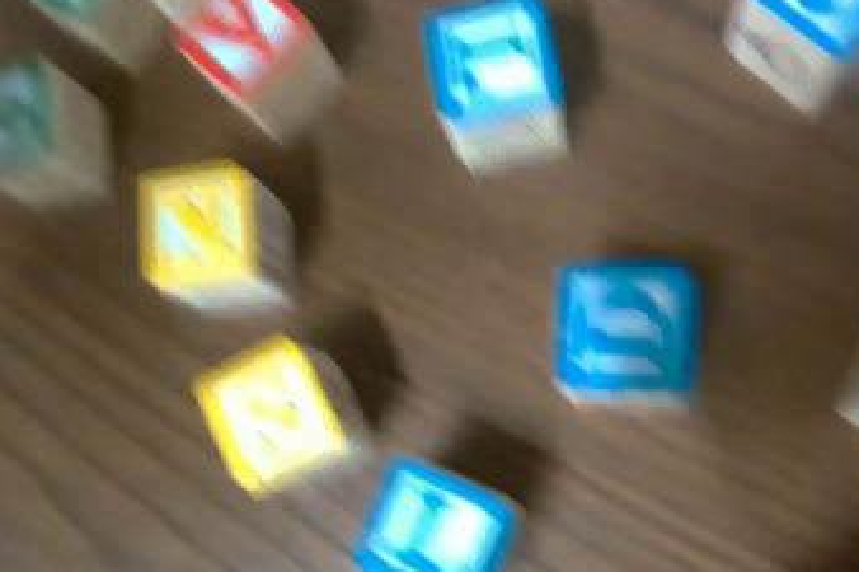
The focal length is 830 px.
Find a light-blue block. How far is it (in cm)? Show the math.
Location: (440, 524)
Edges: (373, 507), (496, 568)
Size in the image = √((496 − 373)² + (568 − 507)²) = 137 px
True size ≈ 3.3 cm
Depth = focal length × true size ÷ size in the image = 830 × 3.3 ÷ 137 = 20.0 cm
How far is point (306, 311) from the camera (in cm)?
24.6
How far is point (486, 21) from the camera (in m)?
0.212
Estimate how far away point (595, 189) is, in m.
0.232
